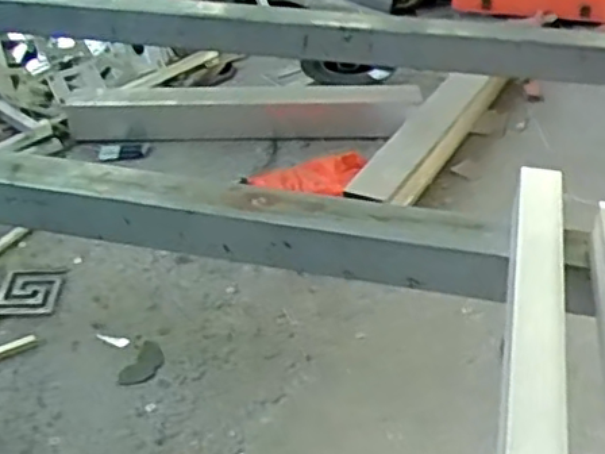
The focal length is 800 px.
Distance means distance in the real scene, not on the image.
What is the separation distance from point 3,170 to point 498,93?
148.3 cm

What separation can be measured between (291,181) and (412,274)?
0.80 meters

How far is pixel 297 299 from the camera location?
60.85 inches

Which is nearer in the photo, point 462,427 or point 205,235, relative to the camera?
point 205,235

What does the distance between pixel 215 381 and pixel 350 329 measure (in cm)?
27.2

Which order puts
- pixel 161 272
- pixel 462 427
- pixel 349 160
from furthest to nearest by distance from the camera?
pixel 349 160 → pixel 161 272 → pixel 462 427

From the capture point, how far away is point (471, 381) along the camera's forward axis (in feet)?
4.52

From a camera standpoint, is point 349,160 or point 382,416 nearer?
point 382,416

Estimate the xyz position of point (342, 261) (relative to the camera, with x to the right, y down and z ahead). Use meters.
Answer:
(0.052, 0.045, 1.038)

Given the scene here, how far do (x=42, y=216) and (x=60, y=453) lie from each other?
0.40m

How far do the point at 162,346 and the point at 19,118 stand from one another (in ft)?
2.80

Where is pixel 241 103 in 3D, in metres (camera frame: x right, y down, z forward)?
(-0.150, -0.301, 1.941)

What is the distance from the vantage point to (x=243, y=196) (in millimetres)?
1058

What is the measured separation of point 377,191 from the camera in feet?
5.81

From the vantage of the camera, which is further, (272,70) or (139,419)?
(272,70)

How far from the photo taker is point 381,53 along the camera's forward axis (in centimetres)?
154.7

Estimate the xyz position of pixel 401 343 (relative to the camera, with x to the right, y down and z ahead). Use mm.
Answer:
(182, 215, 1459)

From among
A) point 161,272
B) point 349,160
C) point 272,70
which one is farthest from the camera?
point 272,70

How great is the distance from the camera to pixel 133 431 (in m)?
1.29

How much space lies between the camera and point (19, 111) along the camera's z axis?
1968 millimetres

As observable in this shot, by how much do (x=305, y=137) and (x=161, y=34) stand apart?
550mm

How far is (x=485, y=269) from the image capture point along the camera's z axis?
980 mm

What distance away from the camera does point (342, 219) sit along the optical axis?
3.356ft
